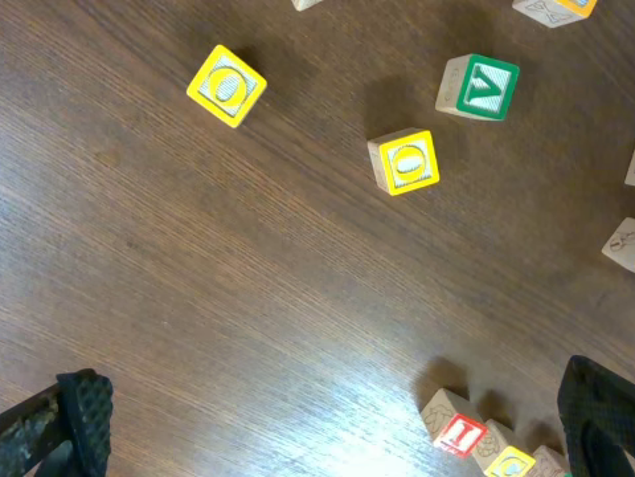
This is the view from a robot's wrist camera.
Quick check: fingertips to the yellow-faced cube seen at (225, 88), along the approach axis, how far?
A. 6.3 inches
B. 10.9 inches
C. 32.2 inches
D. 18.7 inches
A

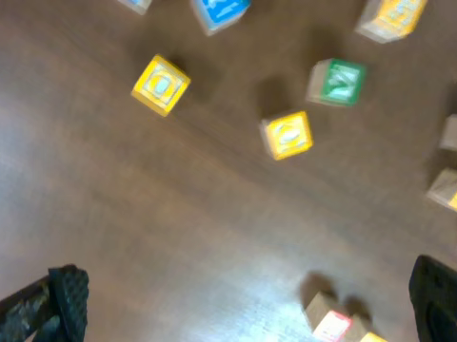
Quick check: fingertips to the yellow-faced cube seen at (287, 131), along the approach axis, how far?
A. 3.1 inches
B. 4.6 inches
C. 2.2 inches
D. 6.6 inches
D

